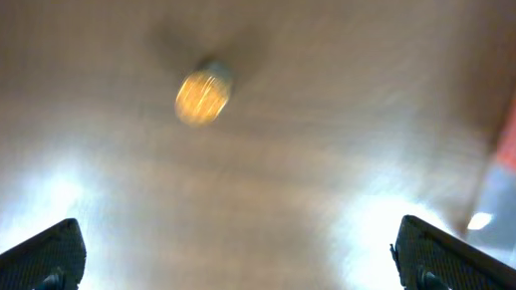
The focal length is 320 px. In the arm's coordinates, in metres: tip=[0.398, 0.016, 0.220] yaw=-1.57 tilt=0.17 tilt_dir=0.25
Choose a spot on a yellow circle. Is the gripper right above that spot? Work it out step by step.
Yellow circle: at (205, 91)
Going straight down, the gripper lands at: (253, 87)
Gap right in the picture ≈ -0.038 m
Gap up in the picture ≈ 0.007 m
Picture right, in the arm's axes = (cos(yaw), sin(yaw)) = (cos(-1.57), sin(-1.57)) = (0.001, -1.000)
Picture up, in the arm's axes = (-sin(yaw), cos(yaw)) = (1.000, 0.001)
Move = gap right × picture right + gap up × picture up = -0.038 × (0.001, -1.000) + 0.007 × (1.000, 0.001) = (0.007, 0.038) m
New position = tip + move = (0.398, 0.016) + (0.007, 0.038) = (0.405, 0.054) m
Length of the move = √(0.007² + 0.038²) = 0.039 m
Lined up (within 0.02 m)? 0.039 ≥ 0.02, so no
